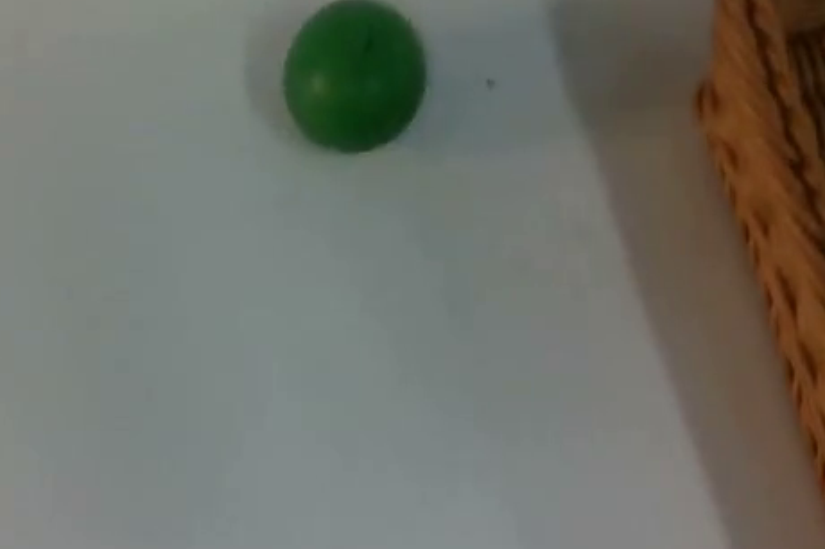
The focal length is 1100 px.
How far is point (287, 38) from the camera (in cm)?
36.2
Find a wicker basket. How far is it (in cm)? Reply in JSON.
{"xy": [775, 183], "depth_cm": 31.6}
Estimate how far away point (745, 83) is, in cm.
31.1
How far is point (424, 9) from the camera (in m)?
0.37
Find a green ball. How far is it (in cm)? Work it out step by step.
Pixel: (354, 74)
Opposite edges: (282, 75), (425, 75)
Apparent span = 425 − 282 = 143 px
Actual span ≈ 4.3 cm
Depth = focal length × actual span / apparent span = 1100 × 4.3 / 143 = 33.1 cm
